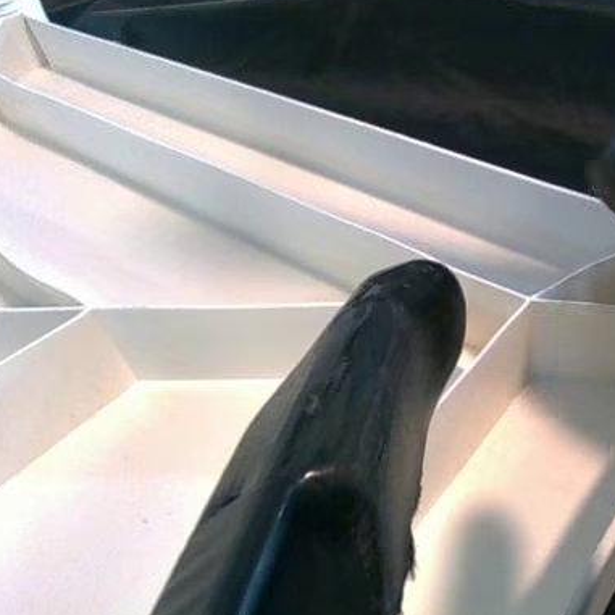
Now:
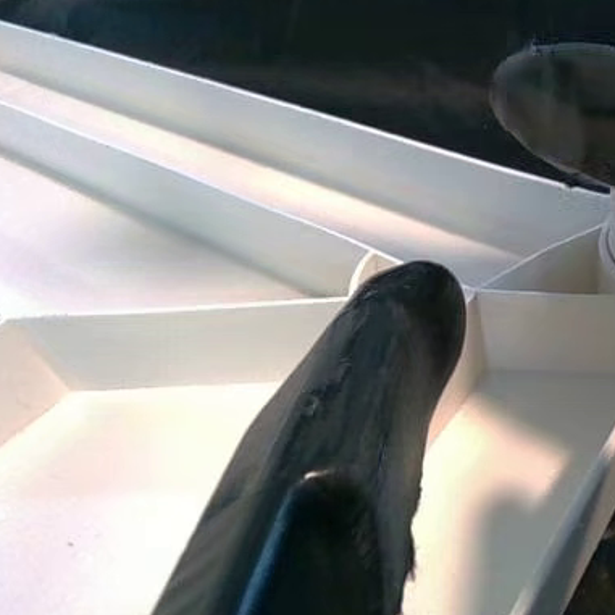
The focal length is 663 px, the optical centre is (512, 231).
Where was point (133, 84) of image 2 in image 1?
[191, 92]
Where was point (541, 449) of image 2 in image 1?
[583, 452]
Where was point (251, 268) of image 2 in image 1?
[304, 270]
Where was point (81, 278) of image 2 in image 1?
[144, 274]
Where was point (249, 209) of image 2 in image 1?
[306, 213]
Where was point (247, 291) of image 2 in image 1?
[301, 292]
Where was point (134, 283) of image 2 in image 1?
[194, 280]
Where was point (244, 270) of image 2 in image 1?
[298, 272]
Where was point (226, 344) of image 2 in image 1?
[288, 340]
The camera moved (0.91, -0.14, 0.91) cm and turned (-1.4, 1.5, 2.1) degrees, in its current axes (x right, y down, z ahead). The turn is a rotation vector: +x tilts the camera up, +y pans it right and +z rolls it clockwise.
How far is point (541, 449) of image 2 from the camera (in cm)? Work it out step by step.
Match in image 1: (583, 452)
Lens distortion: small
Corrected for the turn = (583, 452) rotated by (1.4, -1.5, -2.1) degrees = (573, 431)
Disparity in x = 573 − 541 = 32 px
Pixels from centre = 573 − 512 = 61 px
Depth = (focal length × move right − pixels from centre × move ahead) / disparity = (663 × 0.91 − 61 × 0.91) / 32 = (603.33 − 55.51) / 32 = 547.82 / 32 = 17.1 cm
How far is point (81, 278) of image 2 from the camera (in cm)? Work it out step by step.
Match in image 1: (144, 274)
Lens distortion: small
Corrected for the turn = (144, 274) rotated by (1.4, -1.5, -2.1) degrees = (123, 272)
Disparity in x = 123 − 81 = 42 px
Pixels from centre = 123 − 512 = -389 px
Depth = (focal length × move right − pixels from centre × move ahead) / disparity = (663 × 0.91 − (-389) × 0.91) / 42 = (603.33 − (-353.99)) / 42 = 957.32 / 42 = 22.8 cm
